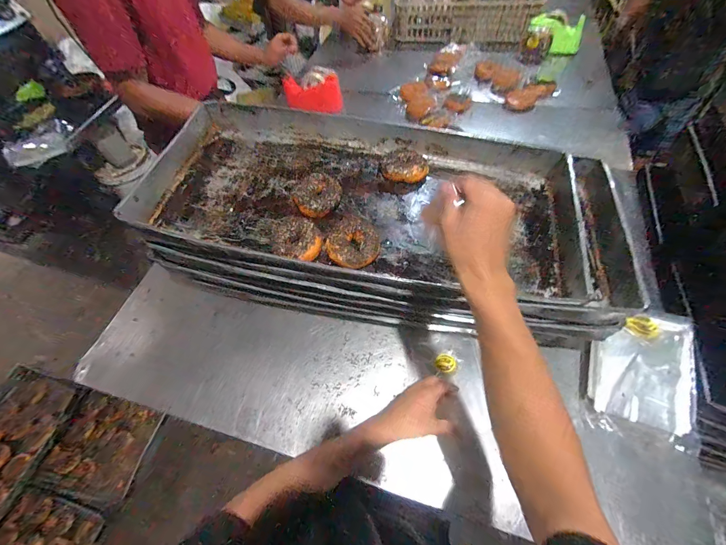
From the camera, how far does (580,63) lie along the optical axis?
1.239 m

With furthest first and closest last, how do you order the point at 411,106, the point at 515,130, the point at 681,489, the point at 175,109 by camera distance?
the point at 411,106 → the point at 515,130 → the point at 175,109 → the point at 681,489

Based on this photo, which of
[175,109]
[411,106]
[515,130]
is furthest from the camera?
[411,106]

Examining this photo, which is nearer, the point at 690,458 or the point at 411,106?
the point at 690,458

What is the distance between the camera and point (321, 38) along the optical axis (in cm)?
148.1

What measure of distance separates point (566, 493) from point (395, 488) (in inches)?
14.59

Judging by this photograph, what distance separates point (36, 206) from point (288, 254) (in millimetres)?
346

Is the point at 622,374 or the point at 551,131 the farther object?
the point at 551,131

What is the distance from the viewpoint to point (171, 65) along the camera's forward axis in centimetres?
88.6

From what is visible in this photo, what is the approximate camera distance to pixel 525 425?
0.282 m

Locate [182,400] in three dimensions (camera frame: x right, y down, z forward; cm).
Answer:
(-36.6, 26.0, 62.0)

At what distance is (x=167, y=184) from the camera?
646 millimetres

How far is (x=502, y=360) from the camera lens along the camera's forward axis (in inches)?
11.36

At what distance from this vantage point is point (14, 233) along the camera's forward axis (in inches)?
16.51

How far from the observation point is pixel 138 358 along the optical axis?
2.236 feet

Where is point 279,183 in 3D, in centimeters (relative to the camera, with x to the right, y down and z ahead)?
(-18.0, -19.2, 66.2)

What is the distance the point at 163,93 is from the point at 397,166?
50.2cm

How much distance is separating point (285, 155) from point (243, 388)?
52.2 cm

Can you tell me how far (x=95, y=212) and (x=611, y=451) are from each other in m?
0.973

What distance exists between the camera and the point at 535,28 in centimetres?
118.6

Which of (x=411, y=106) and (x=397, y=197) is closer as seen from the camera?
(x=397, y=197)

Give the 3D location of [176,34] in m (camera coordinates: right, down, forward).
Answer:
(-0.526, -0.672, 0.862)

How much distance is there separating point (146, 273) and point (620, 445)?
1.081m
